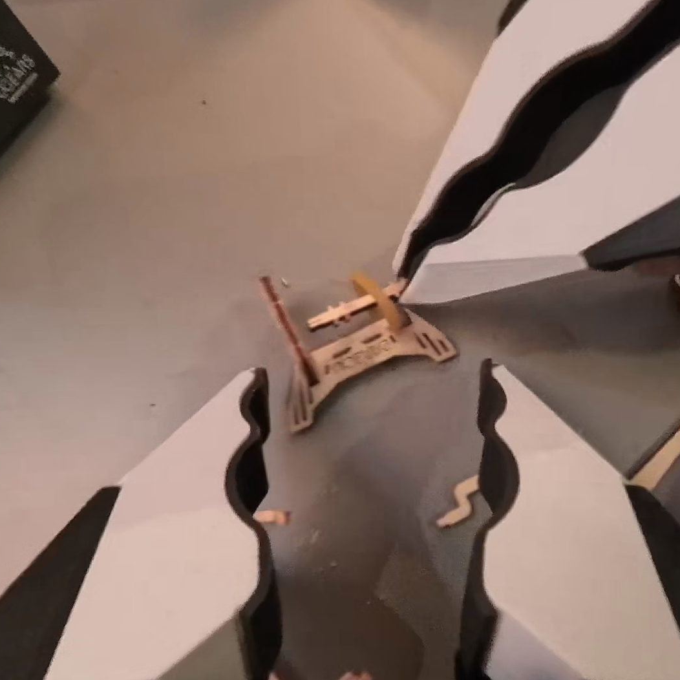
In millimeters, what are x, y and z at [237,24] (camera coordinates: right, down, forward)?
(-38, -115, 223)

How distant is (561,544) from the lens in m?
0.073

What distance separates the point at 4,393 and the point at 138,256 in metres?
0.061

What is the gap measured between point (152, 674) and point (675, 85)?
124mm

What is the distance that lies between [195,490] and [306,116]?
15.7cm

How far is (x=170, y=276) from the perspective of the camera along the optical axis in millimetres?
183

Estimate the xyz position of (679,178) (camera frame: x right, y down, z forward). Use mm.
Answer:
(61, -28, 95)

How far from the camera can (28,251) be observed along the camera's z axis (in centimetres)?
18.9

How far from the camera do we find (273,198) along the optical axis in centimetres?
19.3

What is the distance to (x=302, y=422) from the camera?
0.158 metres

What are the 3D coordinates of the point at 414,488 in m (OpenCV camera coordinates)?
(0.023, 0.046, 0.151)

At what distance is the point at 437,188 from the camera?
0.143 m

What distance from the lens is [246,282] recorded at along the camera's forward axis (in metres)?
0.181

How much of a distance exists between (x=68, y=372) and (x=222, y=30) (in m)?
0.142

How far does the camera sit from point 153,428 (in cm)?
16.3

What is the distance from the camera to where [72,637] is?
0.208 ft
